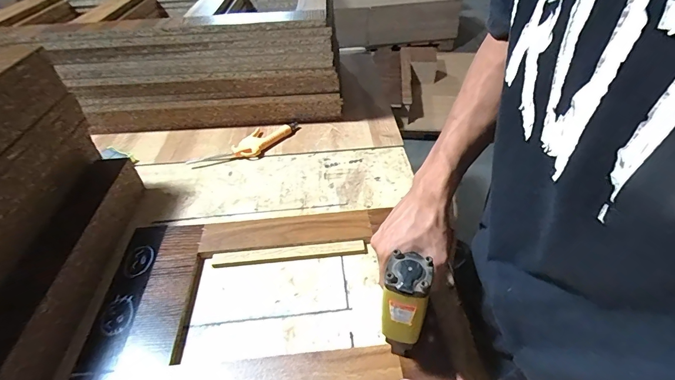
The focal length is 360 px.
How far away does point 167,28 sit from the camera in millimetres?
693

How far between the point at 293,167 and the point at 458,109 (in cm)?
40.8

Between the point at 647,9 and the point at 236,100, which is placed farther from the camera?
the point at 236,100

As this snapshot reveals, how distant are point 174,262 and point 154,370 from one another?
0.158m

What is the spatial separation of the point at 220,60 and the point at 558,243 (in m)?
0.693

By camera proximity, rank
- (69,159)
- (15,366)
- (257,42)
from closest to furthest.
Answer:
(15,366) → (69,159) → (257,42)

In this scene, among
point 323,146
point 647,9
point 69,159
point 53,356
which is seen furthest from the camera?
point 323,146

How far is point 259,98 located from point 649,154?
0.735 m

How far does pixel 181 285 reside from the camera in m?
0.511

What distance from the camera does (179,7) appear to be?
983mm

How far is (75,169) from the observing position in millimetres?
579

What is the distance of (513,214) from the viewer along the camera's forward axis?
29.5cm

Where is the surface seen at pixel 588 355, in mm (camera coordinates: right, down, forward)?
(165, 109, 239)

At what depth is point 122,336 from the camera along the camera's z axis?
0.458 metres

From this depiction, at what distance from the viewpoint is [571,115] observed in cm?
21.4

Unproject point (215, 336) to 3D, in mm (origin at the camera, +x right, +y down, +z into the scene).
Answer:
(-157, 189, 468)

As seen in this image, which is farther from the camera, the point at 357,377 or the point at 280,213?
the point at 280,213

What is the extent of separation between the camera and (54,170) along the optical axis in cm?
53.6

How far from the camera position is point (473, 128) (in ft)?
1.277

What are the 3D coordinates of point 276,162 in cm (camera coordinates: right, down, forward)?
(-12.7, -5.8, 75.8)

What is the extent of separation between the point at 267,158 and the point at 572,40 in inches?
24.66

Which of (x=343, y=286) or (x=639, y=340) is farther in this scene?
(x=343, y=286)

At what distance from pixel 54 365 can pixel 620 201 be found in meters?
0.588
